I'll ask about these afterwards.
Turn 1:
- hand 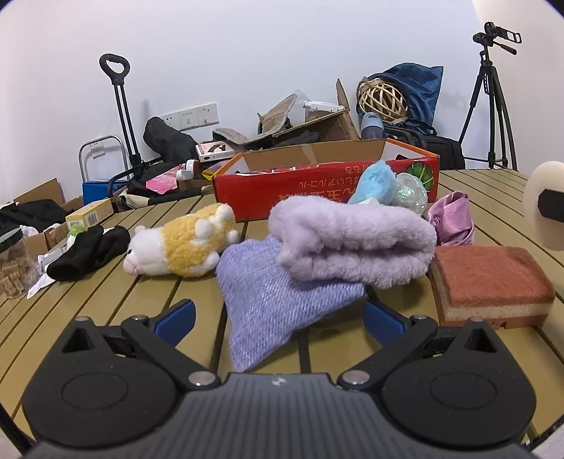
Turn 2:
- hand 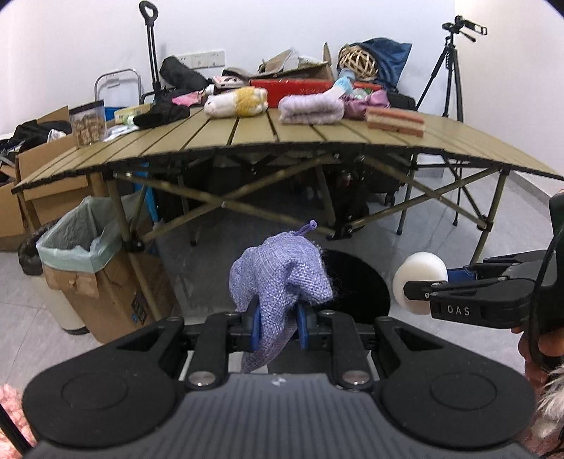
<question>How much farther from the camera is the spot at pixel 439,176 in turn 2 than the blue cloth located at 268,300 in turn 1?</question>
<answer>140.6 centimeters</answer>
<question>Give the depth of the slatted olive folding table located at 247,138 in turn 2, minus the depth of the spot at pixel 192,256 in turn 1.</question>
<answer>8.6 centimeters</answer>
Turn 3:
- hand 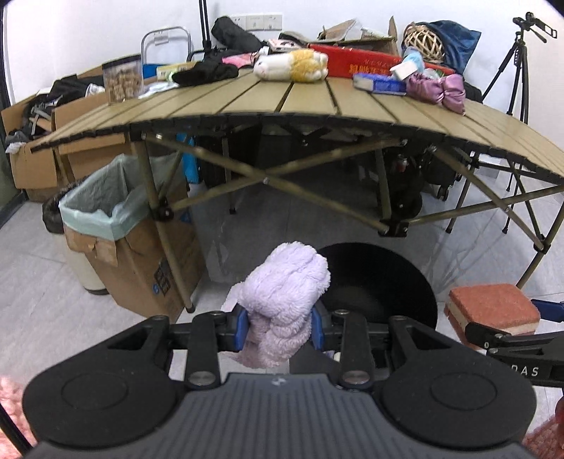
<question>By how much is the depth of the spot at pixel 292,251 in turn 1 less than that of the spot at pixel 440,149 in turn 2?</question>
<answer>17.4 centimeters</answer>
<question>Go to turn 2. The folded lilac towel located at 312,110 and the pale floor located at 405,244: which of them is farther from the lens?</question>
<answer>the pale floor</answer>
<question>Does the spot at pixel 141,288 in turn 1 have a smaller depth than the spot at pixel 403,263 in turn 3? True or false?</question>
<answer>true</answer>
